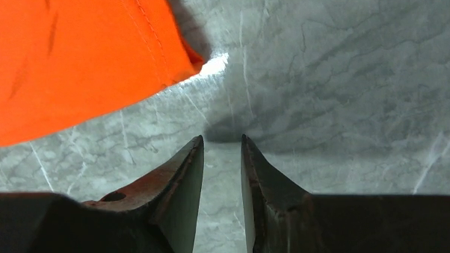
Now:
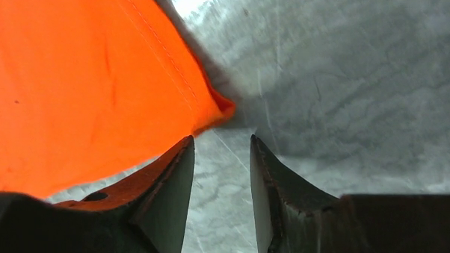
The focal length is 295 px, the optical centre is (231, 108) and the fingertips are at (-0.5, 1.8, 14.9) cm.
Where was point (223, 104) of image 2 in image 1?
[196, 55]
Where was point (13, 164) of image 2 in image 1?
out of view
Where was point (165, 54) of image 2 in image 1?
out of view
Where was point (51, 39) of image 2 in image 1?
out of view
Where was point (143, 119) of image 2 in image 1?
[90, 69]
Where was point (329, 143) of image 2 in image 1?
[305, 99]
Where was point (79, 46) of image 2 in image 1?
out of view
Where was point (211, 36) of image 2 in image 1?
out of view
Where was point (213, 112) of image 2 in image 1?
[182, 65]
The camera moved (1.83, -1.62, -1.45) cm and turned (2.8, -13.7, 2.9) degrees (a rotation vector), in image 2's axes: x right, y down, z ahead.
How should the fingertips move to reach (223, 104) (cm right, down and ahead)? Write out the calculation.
In image 1: (196, 55)
Lens distortion: small
Corrected for the turn = (196, 55) rotated by (-2.8, 13.7, -2.9) degrees = (265, 70)
Parallax in x = 265 − 223 = 42 px
Pixels from centre = 265 − 231 = 34 px
Depth = (focal length × move right − pixels from centre × move ahead) / parallax = (295 × 1.83 − 34 × (-1.45)) / 42 = (539.85 − (-49.3)) / 42 = 589.15 / 42 = 14.0 cm
Right of the camera = (x − centre x) × depth / focal length = (223 − 231) × 14.0 / 295 = -0.4 cm
Down from the camera = (y − centre y) × depth / focal length = (104 − 108) × 14.0 / 295 = -0.2 cm
Offset = (right, down, depth) − fingertips = (-0.4, -0.2, 14.0) − (-0.5, 1.8, 14.9) = (0.1, -2.0, -0.9) cm
Between the fingers? no
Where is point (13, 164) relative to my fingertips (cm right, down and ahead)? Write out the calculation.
In image 1: out of view, so can't triangulate
Depth by eye ≈ 28.3 cm
Right of the camera ≈ -21.3 cm
Down from the camera ≈ 5.5 cm
Offset = (right, down, depth) − fingertips = (-21.3, 5.5, 28.3) − (-0.5, 1.8, 14.9) = (-20.8, 3.7, 13.4) cm
Between the fingers? no
